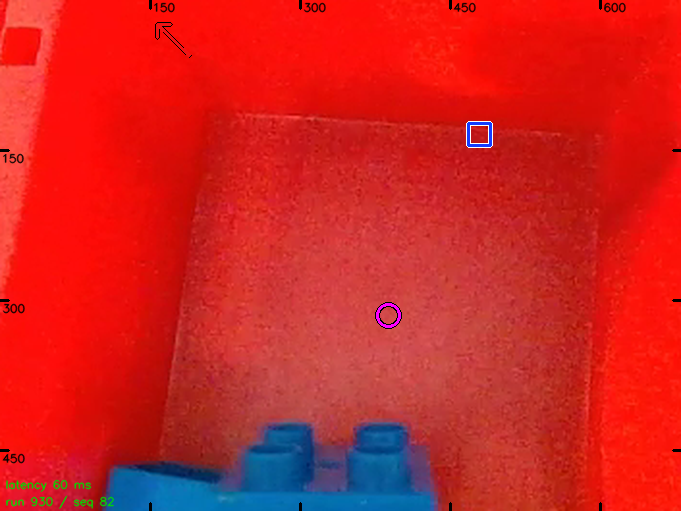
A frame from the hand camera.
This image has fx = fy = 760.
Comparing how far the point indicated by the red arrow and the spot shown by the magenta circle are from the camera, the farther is the spot shown by the magenta circle.
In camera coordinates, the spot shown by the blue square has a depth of 19 centimetres.
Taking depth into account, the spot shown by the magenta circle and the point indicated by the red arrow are 8 centimetres apart.
